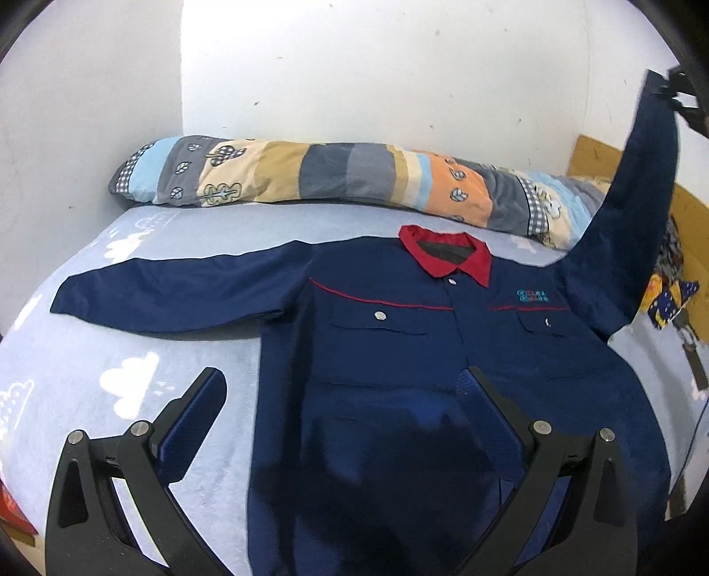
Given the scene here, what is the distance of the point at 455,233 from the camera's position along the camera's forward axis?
52.3 cm

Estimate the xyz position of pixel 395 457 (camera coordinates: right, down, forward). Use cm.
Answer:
(4.6, 14.2, 19.5)

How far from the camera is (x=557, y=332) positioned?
1.020ft

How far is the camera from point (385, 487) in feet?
0.563

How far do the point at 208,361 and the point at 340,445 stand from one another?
170 mm

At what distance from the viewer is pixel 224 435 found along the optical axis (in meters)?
0.206

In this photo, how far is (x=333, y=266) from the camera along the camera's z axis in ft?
1.299

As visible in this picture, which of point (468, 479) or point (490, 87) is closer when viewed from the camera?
point (468, 479)

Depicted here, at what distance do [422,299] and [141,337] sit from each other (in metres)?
0.387

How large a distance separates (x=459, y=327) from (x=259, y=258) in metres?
0.320

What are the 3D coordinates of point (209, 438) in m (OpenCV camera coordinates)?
(-0.121, 0.137, 0.200)

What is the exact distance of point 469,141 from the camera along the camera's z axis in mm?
955

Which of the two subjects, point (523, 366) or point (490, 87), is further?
point (490, 87)

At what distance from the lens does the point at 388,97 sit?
2.849 feet

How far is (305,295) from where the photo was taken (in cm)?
31.2

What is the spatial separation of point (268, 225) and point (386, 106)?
759mm

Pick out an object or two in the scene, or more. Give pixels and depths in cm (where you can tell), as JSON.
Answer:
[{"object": "navy work jacket", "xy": [443, 399], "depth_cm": 24.3}, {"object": "bed", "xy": [89, 377]}]

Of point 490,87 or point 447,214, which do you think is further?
point 490,87
